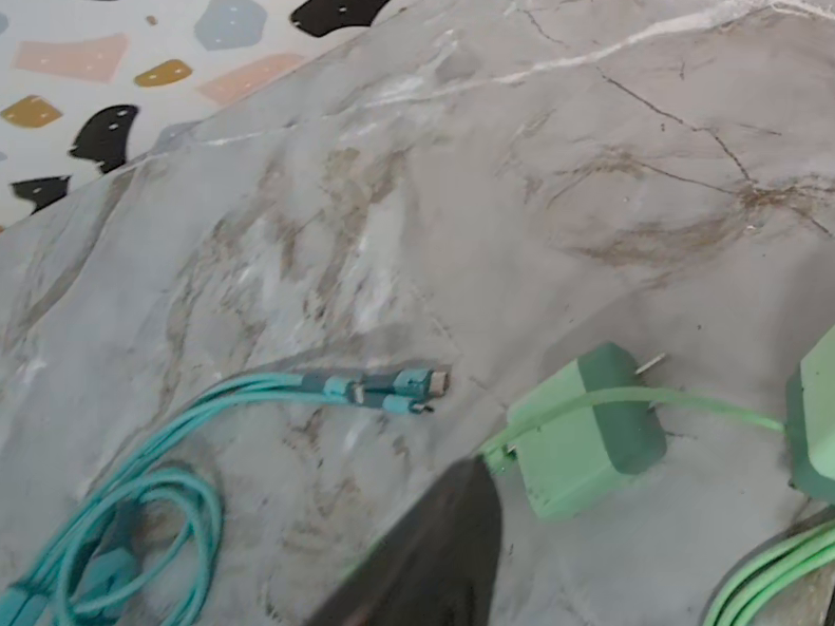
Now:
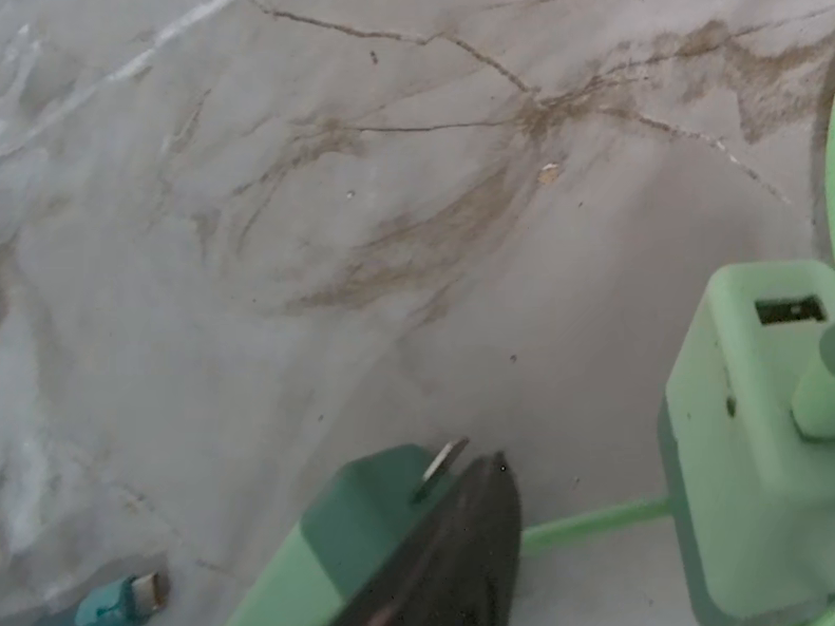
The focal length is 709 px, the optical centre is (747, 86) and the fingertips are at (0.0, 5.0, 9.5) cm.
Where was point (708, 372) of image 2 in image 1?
out of view
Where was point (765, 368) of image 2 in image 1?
out of view
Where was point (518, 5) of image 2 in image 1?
[758, 130]
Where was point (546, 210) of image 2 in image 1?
[742, 251]
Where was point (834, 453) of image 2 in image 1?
out of view
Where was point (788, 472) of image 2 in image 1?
out of view
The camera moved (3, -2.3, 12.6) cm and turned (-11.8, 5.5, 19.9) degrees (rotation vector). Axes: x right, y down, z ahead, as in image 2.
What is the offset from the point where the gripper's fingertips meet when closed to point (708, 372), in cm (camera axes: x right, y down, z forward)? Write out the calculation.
Same point in image 1: out of view, so can't triangulate
Estimated depth ≈ 11.3 cm
Right of the camera ≈ -0.6 cm
Down from the camera ≈ 4.3 cm
From the fingertips = (right, down, depth) − fingertips = (-0.6, 4.3, 11.3) − (0.0, 5.0, 9.5) = (-0.6, -0.7, 1.8) cm
Between the fingers? no
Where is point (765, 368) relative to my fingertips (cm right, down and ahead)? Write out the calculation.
Same point in image 1: out of view, so can't triangulate
Estimated depth ≈ 10.5 cm
Right of the camera ≈ 0.3 cm
Down from the camera ≈ 3.9 cm
From the fingertips = (right, down, depth) − fingertips = (0.3, 3.9, 10.5) − (0.0, 5.0, 9.5) = (0.3, -1.1, 1.0) cm
Between the fingers? maybe
